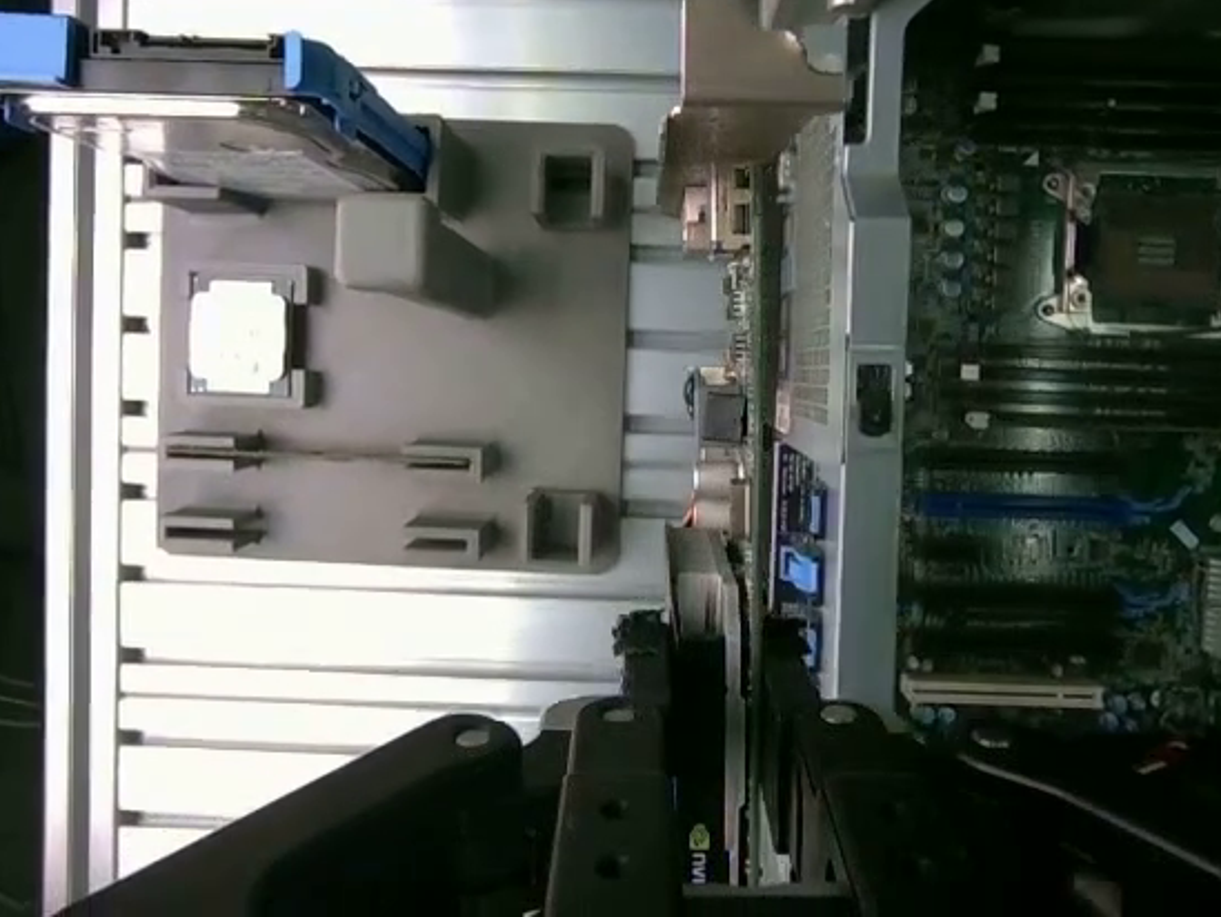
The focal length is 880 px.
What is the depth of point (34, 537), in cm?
129.5
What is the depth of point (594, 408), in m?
0.405
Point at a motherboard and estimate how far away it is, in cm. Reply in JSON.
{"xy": [1137, 537], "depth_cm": 39.0}
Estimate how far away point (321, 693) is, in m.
0.416
